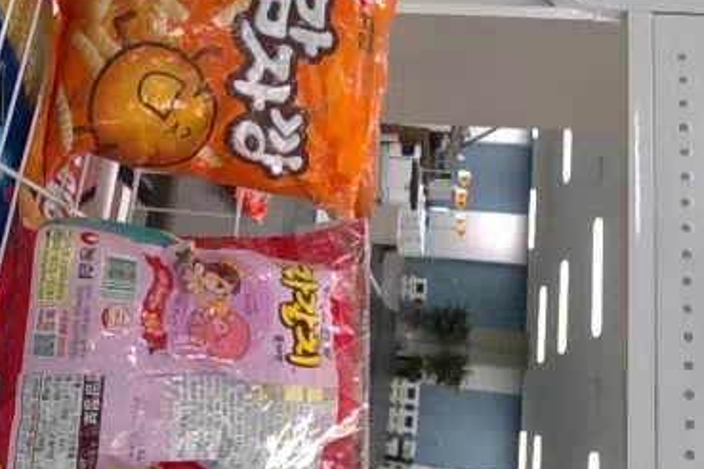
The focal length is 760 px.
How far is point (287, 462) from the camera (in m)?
0.405
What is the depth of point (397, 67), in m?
2.076
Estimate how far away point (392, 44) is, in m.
2.004
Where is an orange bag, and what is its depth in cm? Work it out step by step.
Location: (237, 73)
Edges: (53, 41), (384, 82)
Size in pixels = sqrt((384 - 53)**2 + (82 - 41)**2) = 334 px
Physical size ~ 20.5 cm
Distance = focal length * physical size / size in pixels = 760 * 20.5 / 334 = 46.6 cm
